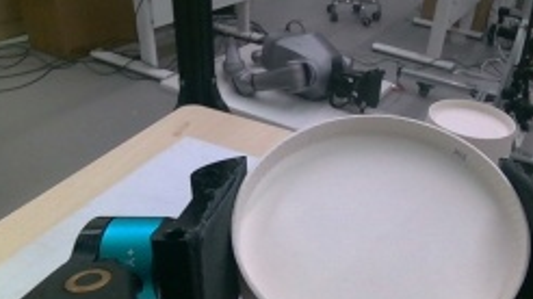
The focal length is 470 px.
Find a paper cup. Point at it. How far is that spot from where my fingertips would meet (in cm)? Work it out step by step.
Where the fingertips would meet: pixel (369, 219), depth ≈ 11.4 cm
Paper cup: pixel (469, 118), depth ≈ 28.5 cm
Ahead = object depth − fingertip depth = 28.5 − 11.4 = 17.1 cm
Right of the fingertips ≈ 7.5 cm
Down from the fingertips ≈ -5.0 cm
Total distance = √(ahead² + right² + down²) = √(17.1² + 7.5² + (-5.0)²) = 19.3 cm
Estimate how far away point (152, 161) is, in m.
0.559
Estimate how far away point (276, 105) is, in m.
2.023
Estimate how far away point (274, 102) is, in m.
2.034
